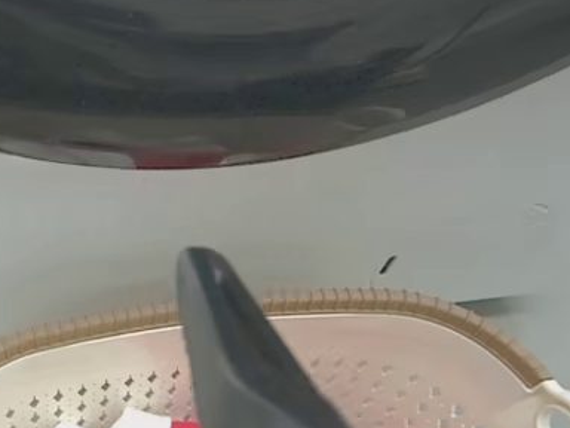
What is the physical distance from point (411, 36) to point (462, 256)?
0.719ft

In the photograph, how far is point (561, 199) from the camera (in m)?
0.48

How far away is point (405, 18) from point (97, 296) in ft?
0.71

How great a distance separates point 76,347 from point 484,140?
0.743 ft

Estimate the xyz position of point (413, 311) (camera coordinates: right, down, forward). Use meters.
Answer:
(0.059, 0.048, 0.392)

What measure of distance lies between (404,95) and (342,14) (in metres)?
0.05

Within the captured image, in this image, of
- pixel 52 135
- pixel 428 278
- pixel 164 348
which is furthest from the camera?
pixel 428 278

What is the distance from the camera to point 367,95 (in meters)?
0.32

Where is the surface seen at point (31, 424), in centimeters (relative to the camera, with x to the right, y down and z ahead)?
(-12.4, 10.8, 35.1)

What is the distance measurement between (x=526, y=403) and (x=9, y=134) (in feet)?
0.89

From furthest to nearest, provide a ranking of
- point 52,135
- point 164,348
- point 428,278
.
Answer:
point 428,278
point 164,348
point 52,135

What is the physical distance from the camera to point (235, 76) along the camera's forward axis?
287 mm

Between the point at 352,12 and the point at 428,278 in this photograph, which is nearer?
the point at 352,12

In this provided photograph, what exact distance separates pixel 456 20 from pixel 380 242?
17.0 centimetres

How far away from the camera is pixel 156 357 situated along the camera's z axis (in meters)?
0.37

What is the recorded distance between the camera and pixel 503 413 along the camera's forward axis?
1.299 feet

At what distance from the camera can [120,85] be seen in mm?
269

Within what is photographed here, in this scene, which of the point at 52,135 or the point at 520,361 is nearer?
the point at 52,135

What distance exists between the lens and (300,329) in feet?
1.26

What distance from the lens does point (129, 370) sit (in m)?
0.36

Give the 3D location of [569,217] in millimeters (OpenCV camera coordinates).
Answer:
(160, 3, 504)

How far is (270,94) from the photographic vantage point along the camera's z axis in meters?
0.30
